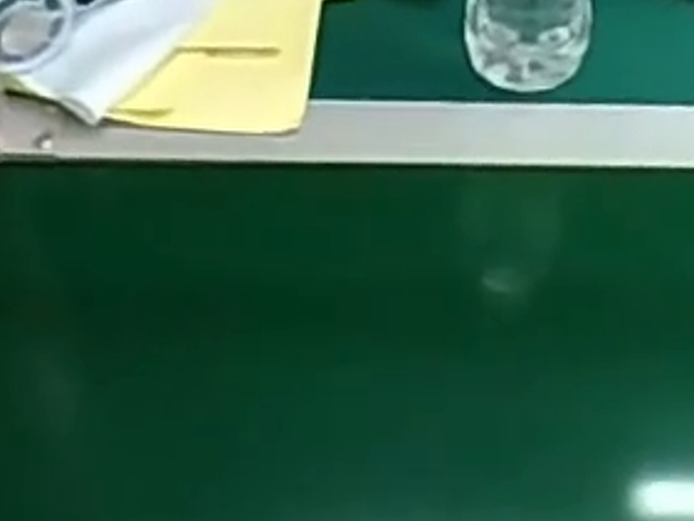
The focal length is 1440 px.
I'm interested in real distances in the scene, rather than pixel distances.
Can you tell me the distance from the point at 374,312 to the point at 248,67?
298mm

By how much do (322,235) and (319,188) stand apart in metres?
0.037

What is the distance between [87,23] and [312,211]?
262 mm

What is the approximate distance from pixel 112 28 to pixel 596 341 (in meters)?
0.463

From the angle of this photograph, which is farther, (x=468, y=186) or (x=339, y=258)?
(x=339, y=258)

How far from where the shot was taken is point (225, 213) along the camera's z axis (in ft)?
3.181

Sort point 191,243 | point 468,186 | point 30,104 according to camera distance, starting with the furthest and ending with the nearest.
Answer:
point 191,243
point 468,186
point 30,104

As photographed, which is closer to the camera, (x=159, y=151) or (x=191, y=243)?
(x=159, y=151)

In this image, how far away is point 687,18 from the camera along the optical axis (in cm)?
81.4

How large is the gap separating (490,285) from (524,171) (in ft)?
0.704

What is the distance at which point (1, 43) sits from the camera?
0.749 m

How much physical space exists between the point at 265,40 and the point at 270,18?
0.048 feet

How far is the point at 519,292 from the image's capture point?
1.043 meters

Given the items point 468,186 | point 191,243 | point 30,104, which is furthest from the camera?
point 191,243

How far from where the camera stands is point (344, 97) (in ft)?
2.566

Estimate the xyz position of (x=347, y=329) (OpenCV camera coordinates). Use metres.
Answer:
(0.000, 0.049, 1.035)

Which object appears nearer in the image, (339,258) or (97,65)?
(97,65)

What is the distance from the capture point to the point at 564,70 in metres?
0.770

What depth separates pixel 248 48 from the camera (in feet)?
2.589

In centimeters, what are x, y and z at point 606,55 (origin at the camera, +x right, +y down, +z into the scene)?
(14.8, -11.7, 81.5)

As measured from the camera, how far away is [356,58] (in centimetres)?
79.2

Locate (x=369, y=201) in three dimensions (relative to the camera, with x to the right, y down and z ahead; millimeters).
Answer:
(15, -41, 990)

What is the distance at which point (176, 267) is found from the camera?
3.192ft
